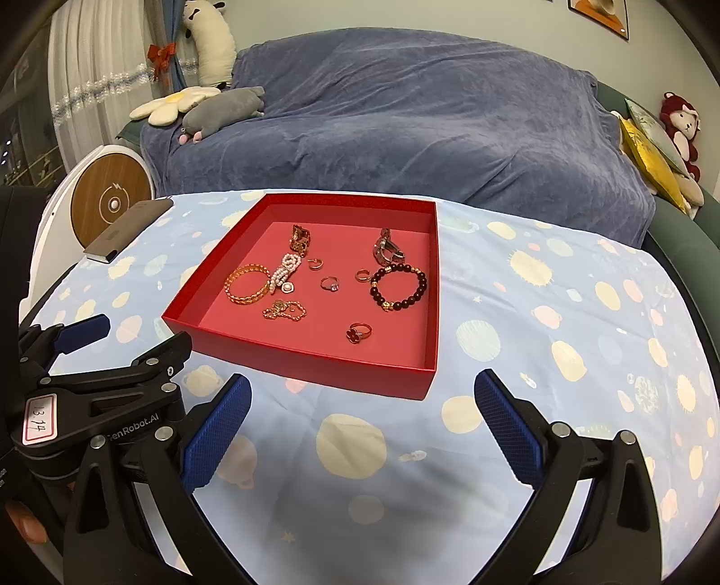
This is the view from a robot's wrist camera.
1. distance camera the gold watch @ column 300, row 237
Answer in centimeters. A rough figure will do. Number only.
36
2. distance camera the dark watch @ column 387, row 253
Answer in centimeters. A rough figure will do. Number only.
34
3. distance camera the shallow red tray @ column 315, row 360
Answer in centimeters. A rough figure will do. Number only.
19
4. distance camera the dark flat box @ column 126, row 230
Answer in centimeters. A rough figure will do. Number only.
41
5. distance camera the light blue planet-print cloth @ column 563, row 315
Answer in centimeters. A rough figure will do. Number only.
26
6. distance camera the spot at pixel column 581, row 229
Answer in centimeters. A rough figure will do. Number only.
71
